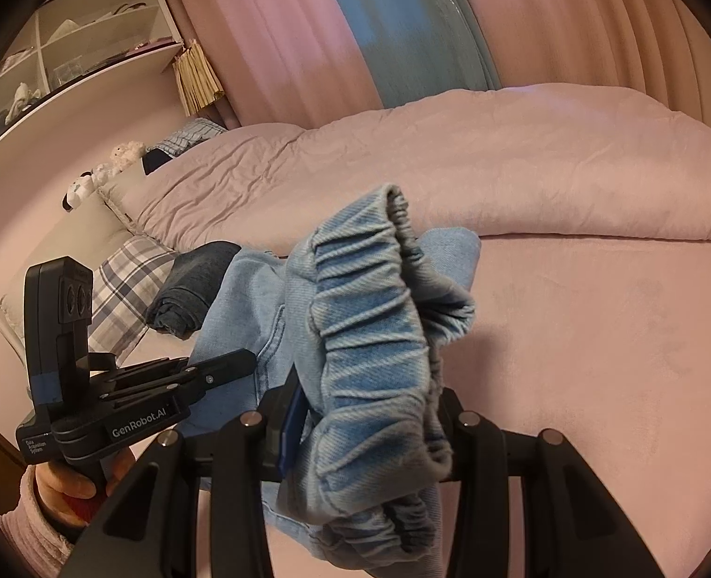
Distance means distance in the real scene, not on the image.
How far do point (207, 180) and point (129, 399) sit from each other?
922 millimetres

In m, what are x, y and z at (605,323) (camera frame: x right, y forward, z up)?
(0.231, 0.189, -0.031)

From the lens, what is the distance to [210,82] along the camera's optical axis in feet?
3.268

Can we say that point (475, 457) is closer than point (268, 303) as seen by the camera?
Yes

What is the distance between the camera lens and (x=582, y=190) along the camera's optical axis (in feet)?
0.798

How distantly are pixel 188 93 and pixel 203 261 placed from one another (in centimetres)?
128.6

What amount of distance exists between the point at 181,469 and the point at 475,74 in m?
1.070

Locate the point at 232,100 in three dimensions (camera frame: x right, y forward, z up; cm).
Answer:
(-65.1, 117.9, 99.0)

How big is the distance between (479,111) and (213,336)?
0.741 m

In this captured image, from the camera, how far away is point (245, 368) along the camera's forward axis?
17.5cm

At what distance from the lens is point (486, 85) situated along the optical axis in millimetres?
695

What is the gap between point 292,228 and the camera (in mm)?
487

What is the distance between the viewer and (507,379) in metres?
0.208

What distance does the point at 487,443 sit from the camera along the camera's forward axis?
0.064 m

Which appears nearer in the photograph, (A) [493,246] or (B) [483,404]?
(B) [483,404]

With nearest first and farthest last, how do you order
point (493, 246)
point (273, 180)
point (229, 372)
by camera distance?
point (229, 372) < point (493, 246) < point (273, 180)

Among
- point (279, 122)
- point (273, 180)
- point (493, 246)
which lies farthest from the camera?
point (279, 122)

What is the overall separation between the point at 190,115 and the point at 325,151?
1.053 m

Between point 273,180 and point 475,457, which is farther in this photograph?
point 273,180

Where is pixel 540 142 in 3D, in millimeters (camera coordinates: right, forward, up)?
(295, 347, 237)

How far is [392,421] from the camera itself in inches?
2.72

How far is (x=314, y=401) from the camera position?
9.1 centimetres

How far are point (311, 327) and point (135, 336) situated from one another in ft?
2.431
